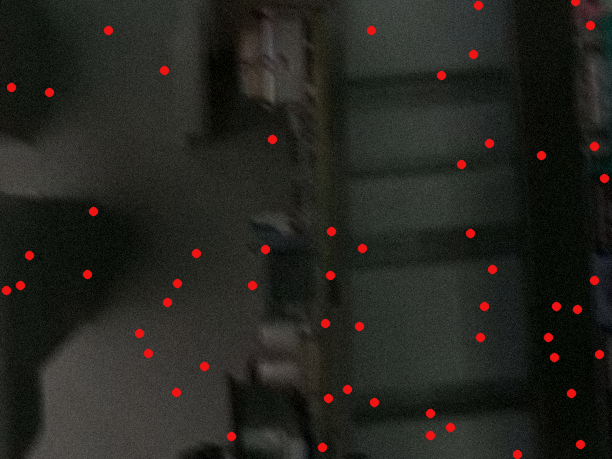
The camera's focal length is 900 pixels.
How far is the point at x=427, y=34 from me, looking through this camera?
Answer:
Around 229 mm.
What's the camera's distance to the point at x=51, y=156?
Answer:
Around 216 mm.
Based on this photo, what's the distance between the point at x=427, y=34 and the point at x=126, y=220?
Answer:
Around 88 mm.
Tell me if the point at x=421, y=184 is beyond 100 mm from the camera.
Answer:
Yes.
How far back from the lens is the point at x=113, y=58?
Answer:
Around 217 mm.
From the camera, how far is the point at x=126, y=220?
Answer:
Around 219 mm.
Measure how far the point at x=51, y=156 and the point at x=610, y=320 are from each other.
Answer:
Around 137 mm.
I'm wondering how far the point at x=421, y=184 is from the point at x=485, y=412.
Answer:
Around 61 mm.
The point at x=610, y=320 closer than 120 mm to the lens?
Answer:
No.
